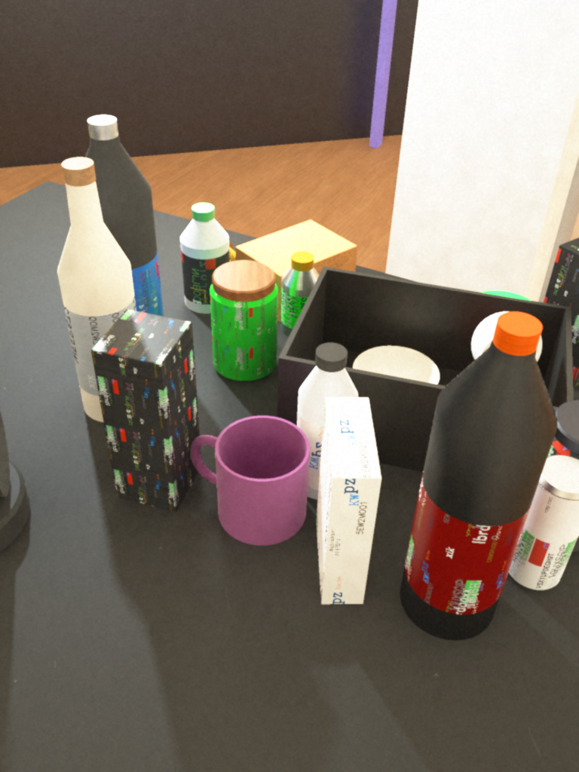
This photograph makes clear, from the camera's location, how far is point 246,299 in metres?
0.864

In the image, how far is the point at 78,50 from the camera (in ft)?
11.358

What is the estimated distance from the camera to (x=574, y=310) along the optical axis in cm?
90.3

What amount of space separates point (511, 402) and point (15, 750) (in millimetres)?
461

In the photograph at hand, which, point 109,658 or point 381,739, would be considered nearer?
point 381,739

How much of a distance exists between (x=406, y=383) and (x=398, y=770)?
353mm

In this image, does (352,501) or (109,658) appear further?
(109,658)

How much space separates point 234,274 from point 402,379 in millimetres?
253

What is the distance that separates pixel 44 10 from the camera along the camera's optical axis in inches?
130.81

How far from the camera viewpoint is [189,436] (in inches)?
30.10

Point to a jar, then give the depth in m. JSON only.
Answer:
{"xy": [244, 320], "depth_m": 0.878}

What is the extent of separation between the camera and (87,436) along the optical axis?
0.859 meters

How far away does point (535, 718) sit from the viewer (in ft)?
2.005

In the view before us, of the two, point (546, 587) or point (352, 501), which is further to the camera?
point (546, 587)

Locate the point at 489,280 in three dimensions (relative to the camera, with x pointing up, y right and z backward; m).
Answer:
(0.299, 0.569, -2.120)

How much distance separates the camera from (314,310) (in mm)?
902

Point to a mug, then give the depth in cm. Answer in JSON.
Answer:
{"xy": [258, 457], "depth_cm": 78.9}

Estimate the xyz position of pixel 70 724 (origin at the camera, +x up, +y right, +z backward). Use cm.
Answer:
(-27.2, -17.6, -59.8)

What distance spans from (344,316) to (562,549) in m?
0.417
